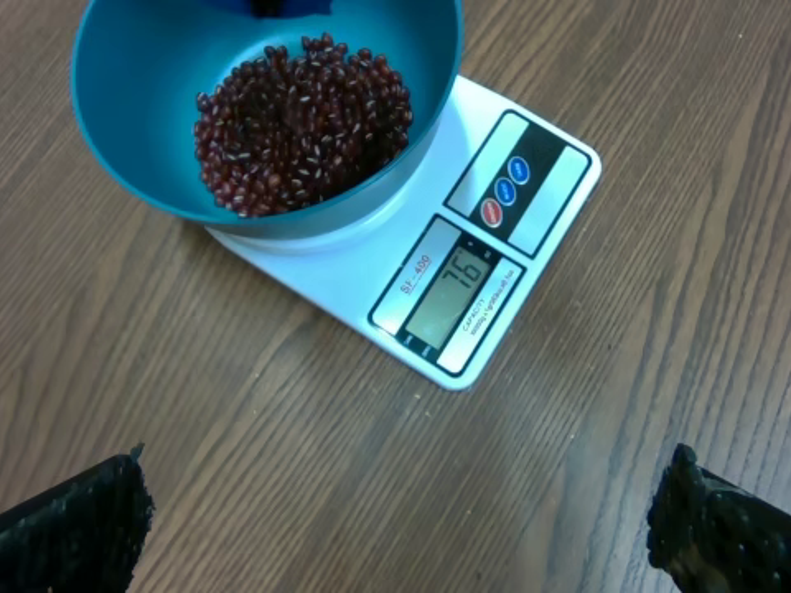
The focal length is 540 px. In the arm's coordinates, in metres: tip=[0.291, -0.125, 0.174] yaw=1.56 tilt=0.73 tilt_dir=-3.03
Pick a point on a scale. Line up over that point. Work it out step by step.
Scale: pixel (421, 274)
Spot straight below the gripper: (445, 461)
Offset right in the image ~ -0.011 m
Offset up in the image ~ 0.093 m
Image right, in the arm's axes = (cos(yaw), sin(yaw)) = (cos(1.56), sin(1.56)) = (0.011, 1.000)
Image up, in the arm's axes = (-sin(yaw), cos(yaw)) = (-1.000, 0.011)
Move = offset right * image right + offset up * image up = -0.011 * (0.011, 1.000) + 0.093 * (-1.000, 0.011) = (-0.093, -0.010) m
New position = tip + move = (0.291, -0.125) + (-0.093, -0.010) = (0.198, -0.135) m
Length of the move = sqrt((-0.093)**2 + (-0.010)**2) = 0.094 m
Lined up before the move (within 0.02 m)? 0.094 >= 0.02, so no
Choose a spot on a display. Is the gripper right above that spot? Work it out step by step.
Display: pixel (432, 322)
Spot straight below the gripper: (445, 461)
Offset right in the image ~ -0.006 m
Offset up in the image ~ 0.069 m
Image right, in the arm's axes = (cos(yaw), sin(yaw)) = (cos(1.56), sin(1.56)) = (0.011, 1.000)
Image up, in the arm's axes = (-sin(yaw), cos(yaw)) = (-1.000, 0.011)
Move = offset right * image right + offset up * image up = -0.006 * (0.011, 1.000) + 0.069 * (-1.000, 0.011) = (-0.069, -0.005) m
New position = tip + move = (0.291, -0.125) + (-0.069, -0.005) = (0.222, -0.130) m
Length of the move = sqrt((-0.069)**2 + (-0.005)**2) = 0.069 m
Lined up (within 0.02 m)? 0.069 >= 0.02, so no
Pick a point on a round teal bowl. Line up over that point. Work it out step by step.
Round teal bowl: pixel (162, 48)
Spot straight below the gripper: (445, 461)
Offset right in the image ~ -0.138 m
Offset up in the image ~ 0.199 m
Image right, in the arm's axes = (cos(yaw), sin(yaw)) = (cos(1.56), sin(1.56)) = (0.011, 1.000)
Image up, in the arm's axes = (-sin(yaw), cos(yaw)) = (-1.000, 0.011)
Move = offset right * image right + offset up * image up = -0.138 * (0.011, 1.000) + 0.199 * (-1.000, 0.011) = (-0.201, -0.136) m
New position = tip + move = (0.291, -0.125) + (-0.201, -0.136) = (0.090, -0.261) m
Length of the move = sqrt((-0.201)**2 + (-0.136)**2) = 0.243 m
Lined up before the move (within 0.02 m)? 0.243 >= 0.02, so no
